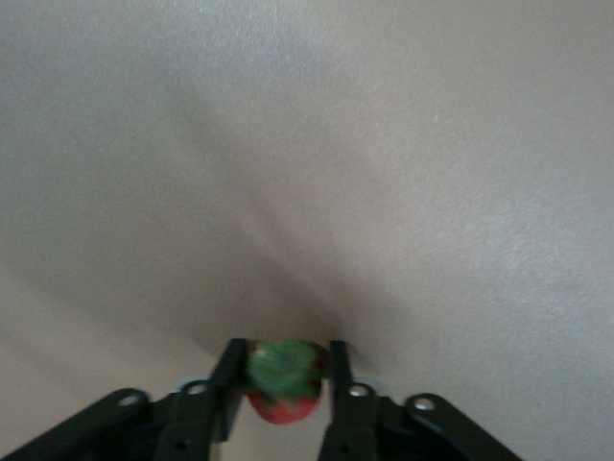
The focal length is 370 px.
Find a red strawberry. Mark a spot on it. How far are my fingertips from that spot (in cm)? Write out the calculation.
Where the fingertips would meet: at (286, 375), depth ≈ 16.4 cm
Red strawberry: at (284, 369), depth ≈ 13.6 cm
Ahead = object depth - fingertip depth = 13.6 - 16.4 = -2.8 cm
Right of the fingertips ≈ 0.1 cm
Down from the fingertips ≈ -1.3 cm
Distance = sqrt(ahead^2 + right^2 + down^2) = sqrt((-2.8)^2 + 0.1^2 + (-1.3)^2) = 3.1 cm
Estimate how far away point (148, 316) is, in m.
0.159
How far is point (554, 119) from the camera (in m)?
0.129
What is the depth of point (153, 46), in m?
0.141
